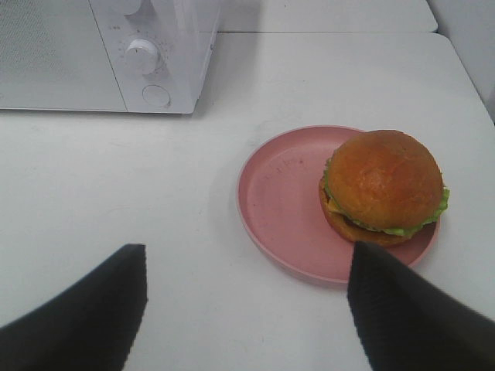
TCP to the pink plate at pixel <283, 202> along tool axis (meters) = 0.296
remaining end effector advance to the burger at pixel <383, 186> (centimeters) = 20.2
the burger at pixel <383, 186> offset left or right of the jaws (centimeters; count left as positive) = -12.0
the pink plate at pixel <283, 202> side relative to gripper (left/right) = right
